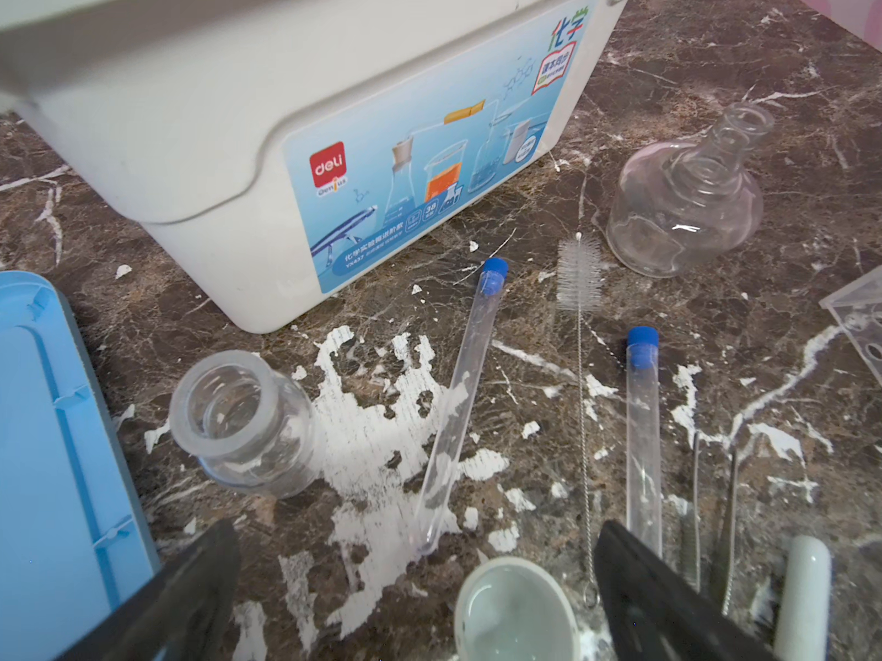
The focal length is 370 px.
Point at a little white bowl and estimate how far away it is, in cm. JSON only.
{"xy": [516, 612], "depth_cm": 14.5}
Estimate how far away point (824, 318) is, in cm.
23.9
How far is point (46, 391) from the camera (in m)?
0.197
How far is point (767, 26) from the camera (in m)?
0.403
